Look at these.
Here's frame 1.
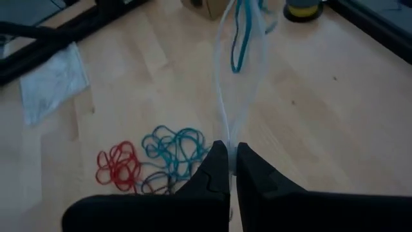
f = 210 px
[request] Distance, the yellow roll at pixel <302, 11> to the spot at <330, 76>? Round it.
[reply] About 13cm.
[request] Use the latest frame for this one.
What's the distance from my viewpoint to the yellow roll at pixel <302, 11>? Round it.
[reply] About 36cm.
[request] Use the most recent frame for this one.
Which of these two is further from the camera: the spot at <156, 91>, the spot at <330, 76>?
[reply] The spot at <156, 91>.
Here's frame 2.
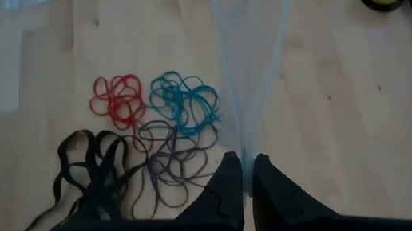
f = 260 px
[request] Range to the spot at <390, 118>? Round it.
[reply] About 33cm.
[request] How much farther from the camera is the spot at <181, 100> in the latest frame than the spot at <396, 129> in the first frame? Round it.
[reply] 10cm.
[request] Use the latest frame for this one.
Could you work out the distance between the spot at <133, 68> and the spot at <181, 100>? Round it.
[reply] About 9cm.
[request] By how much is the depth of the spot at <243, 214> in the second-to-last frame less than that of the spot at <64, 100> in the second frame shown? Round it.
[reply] 30cm.
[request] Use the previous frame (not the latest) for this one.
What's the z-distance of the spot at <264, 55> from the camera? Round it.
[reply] About 36cm.
